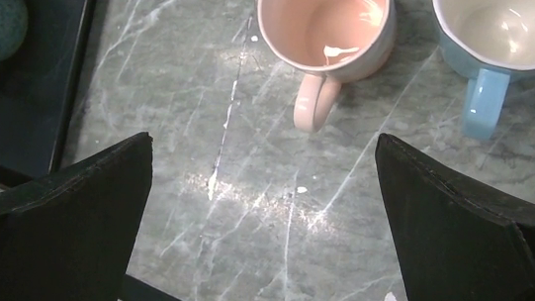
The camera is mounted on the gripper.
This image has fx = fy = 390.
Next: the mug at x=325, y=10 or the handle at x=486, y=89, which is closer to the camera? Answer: The handle.
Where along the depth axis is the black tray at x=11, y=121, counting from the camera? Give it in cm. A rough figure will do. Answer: Approximately 47 cm.
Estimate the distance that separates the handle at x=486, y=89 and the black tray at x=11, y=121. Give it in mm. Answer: Approximately 511 mm.
